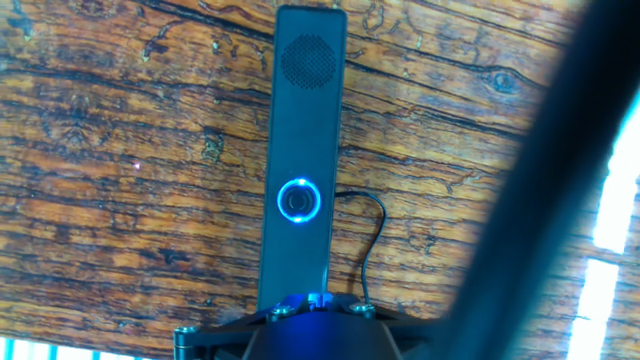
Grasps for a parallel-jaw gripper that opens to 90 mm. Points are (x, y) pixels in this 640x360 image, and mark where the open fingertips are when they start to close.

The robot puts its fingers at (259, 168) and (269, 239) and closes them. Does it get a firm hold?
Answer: No

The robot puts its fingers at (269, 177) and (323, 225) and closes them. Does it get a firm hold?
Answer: No

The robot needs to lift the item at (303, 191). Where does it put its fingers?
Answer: [[278, 222], [319, 177]]

